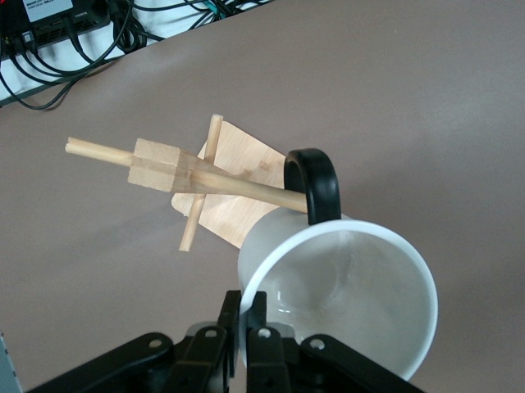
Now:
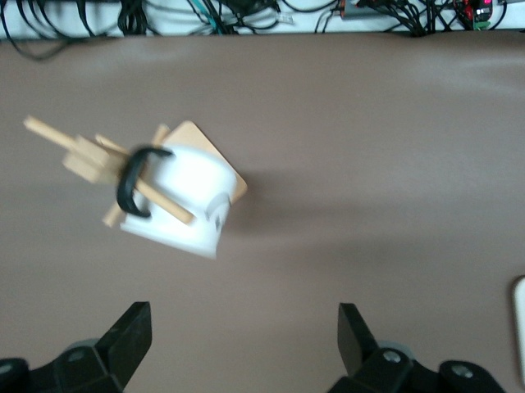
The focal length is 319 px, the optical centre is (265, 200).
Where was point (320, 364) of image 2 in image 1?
[444, 341]
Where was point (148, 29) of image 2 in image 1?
[148, 38]
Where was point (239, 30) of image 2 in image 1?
[242, 7]
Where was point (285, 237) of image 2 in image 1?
[362, 212]
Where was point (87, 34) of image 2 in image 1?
[88, 65]
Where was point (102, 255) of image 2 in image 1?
[173, 289]
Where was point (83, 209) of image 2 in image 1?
[138, 247]
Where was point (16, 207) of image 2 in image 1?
[72, 266]
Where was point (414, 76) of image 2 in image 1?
out of view
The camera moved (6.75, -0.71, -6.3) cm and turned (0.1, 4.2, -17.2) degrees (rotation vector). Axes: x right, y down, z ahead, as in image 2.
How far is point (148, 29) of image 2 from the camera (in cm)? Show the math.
Match in image 1: (148, 38)
Lens distortion: small
With the camera's turn undone = (148, 38) rotated by (-0.1, -4.2, 17.2) degrees = (176, 3)
Shift in x = 176 - 148 = 28 px
Pixels from centre = 176 - 265 = -89 px
Depth = (focal length * move right - pixels from centre * move ahead) / shift = (319 * 6.75 - (-89) * (-6.3)) / 28 = (2153.25 - 560.7) / 28 = 1592.55 / 28 = 56.9 cm
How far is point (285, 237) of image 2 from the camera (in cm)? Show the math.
Match in image 1: (362, 212)
Lens distortion: small
With the camera's turn undone = (362, 212) rotated by (-0.1, -4.2, 17.2) degrees = (330, 237)
Shift in x = 330 - 285 = 45 px
Pixels from centre = 330 - 265 = 65 px
Depth = (focal length * move right - pixels from centre * move ahead) / shift = (319 * 6.75 - 65 * (-6.3)) / 45 = (2153.25 - (-409.5)) / 45 = 2562.75 / 45 = 57.0 cm
